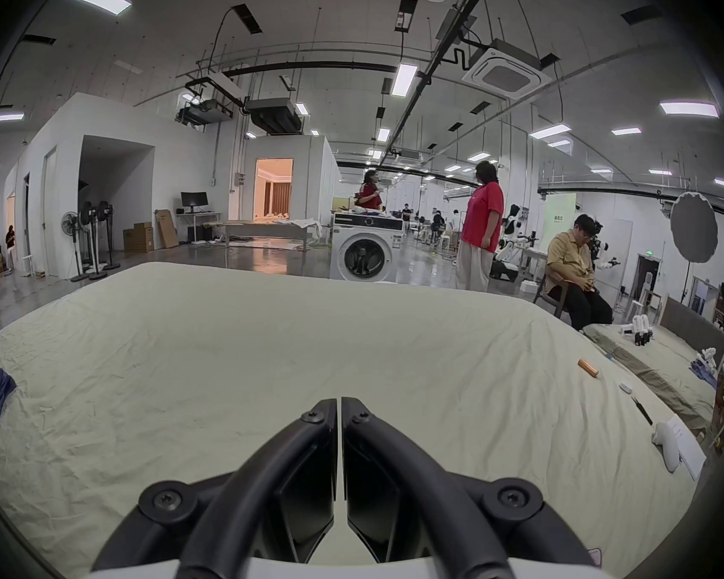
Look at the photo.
<question>Not the pixel distance, the real one: how far is the spot at 244,121 from the spot at 350,275, in metres? Digits only.</question>
<answer>6.48</answer>
<question>How far from the camera would you say the spot at 480,303 is, in metres? Digits only.</question>
<answer>0.91</answer>
<question>Of the spot at 451,189 and the spot at 210,221, which one is farther from the camera?</question>
<answer>spot at 451,189</answer>
<question>What's the depth of the spot at 476,211 in this frame, in metres? Digits only.</question>
<answer>2.12</answer>
<question>what's the real distance the spot at 480,303 to the spot at 451,189
Report lengths in metres. Digits only.</question>
<answer>7.76</answer>
<question>Report the depth value at the spot at 268,164. Report lengths in metres. Digits only.</question>
<answer>6.30</answer>
<question>Report the point-to-point distance between the spot at 210,221 and the spot at 476,211. Report lengths in metres. Digits only.</question>
<answer>6.28</answer>
<question>Estimate the camera's range to the spot at 350,275. Report lengths in metres. Digits only.</question>
<answer>2.12</answer>
